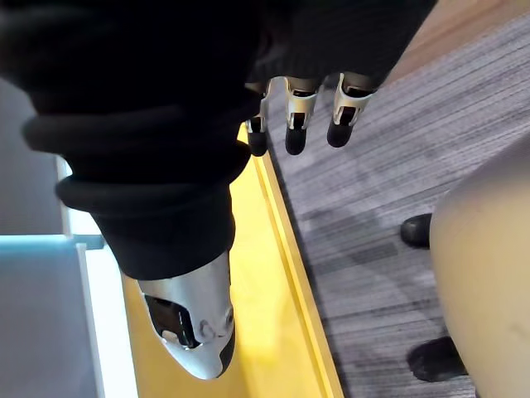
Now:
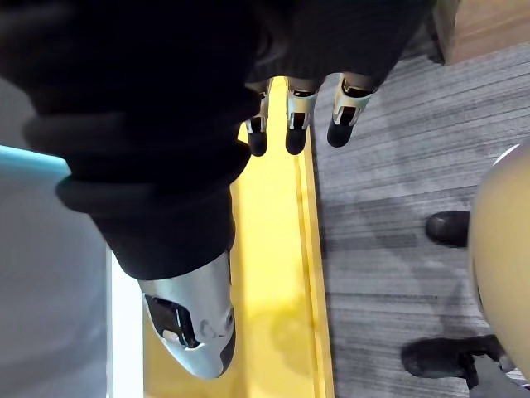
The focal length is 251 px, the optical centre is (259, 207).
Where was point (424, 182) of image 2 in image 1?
[388, 193]
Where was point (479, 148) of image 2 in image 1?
[427, 153]
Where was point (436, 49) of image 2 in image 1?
hidden
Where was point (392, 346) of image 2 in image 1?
[400, 360]
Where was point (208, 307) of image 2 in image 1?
on the gripper
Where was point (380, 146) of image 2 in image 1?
[341, 166]
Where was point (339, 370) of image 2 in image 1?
[354, 397]
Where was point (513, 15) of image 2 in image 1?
[429, 35]
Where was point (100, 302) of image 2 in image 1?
[90, 380]
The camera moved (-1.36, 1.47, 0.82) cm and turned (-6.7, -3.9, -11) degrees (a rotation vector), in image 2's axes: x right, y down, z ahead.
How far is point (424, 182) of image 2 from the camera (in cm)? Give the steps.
Match in image 1: (388, 193)
Lens distortion: small
Without the rotation = (388, 193) rotated by (6.7, 3.9, 11) degrees = (415, 190)
Shift in x = 415 - 424 = -9 px, too small to triangulate
Depth by eye: about 53.5 cm
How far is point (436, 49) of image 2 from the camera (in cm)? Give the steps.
Match in image 1: hidden, so can't triangulate
Depth by eye: about 54.5 cm
